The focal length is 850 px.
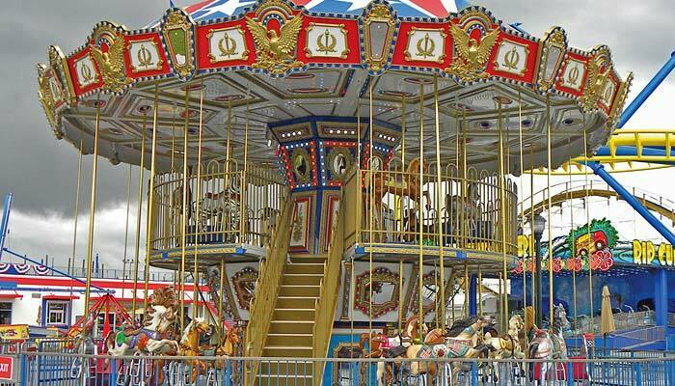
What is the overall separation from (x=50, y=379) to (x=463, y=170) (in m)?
7.12

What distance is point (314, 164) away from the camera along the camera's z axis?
14.4 m

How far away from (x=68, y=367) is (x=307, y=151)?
549 cm

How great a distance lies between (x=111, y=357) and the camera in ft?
30.4

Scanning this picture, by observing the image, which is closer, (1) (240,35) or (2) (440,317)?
(1) (240,35)

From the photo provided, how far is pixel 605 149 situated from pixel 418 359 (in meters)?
23.1

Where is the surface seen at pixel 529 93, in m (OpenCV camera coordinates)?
(2.94, -1.52, 12.92)

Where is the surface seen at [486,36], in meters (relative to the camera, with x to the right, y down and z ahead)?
(1.95, -2.06, 11.10)

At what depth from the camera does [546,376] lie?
11414 millimetres

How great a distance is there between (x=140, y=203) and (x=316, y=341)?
394 centimetres

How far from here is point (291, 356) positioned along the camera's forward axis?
1248 centimetres

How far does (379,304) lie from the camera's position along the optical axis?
536 inches

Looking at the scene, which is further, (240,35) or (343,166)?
(343,166)

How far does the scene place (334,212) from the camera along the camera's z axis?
46.7 ft

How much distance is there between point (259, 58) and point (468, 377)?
506 cm

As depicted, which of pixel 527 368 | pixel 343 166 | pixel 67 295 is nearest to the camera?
pixel 527 368

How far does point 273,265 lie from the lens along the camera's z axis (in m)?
13.3

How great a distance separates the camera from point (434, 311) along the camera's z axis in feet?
47.9

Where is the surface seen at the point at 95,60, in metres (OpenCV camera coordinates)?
(-3.41, -1.87, 11.94)

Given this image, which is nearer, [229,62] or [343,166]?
[229,62]

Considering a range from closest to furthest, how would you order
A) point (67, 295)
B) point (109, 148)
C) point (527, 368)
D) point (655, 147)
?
point (527, 368), point (109, 148), point (655, 147), point (67, 295)

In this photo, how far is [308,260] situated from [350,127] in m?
2.37

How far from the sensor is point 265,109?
1458 cm
